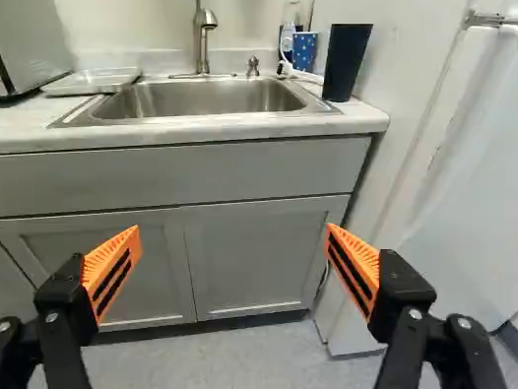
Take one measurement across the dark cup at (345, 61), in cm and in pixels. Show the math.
Physical size ≈ 7.6 cm
Opposite edges: (327, 59), (360, 64)
Size in pixels = √((360 − 327)² + (64 − 59)²) = 33 px
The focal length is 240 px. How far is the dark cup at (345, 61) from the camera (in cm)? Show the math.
Depth = focal length × physical size ÷ size in pixels = 240 × 7.6 ÷ 33 = 55.3 cm
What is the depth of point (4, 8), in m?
0.560
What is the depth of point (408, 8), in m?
0.449
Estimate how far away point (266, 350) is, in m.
0.881
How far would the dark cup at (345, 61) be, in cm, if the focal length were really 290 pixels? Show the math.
Depth = focal length × physical size ÷ size in pixels = 290 × 7.6 ÷ 33 = 66.8 cm
